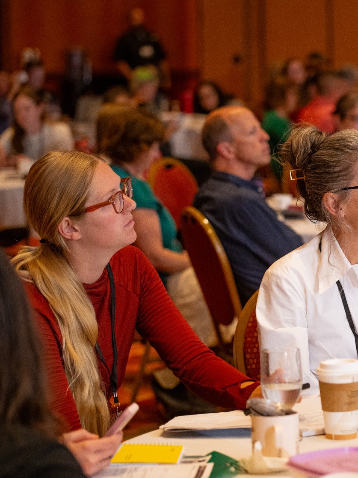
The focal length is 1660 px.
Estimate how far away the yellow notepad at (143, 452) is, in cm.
302.9
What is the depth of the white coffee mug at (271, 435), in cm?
293.5
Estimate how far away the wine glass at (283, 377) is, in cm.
304.5
